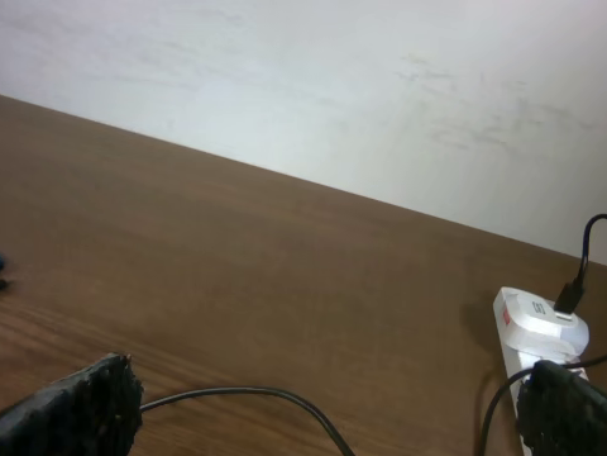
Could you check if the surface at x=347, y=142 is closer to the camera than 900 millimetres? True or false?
True
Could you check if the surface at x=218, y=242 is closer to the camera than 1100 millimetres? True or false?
True
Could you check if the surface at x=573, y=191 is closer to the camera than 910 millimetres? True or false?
True
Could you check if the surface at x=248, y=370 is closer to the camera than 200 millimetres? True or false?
False
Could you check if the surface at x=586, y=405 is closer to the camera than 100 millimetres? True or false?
True
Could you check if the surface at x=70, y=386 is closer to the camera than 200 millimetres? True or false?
True
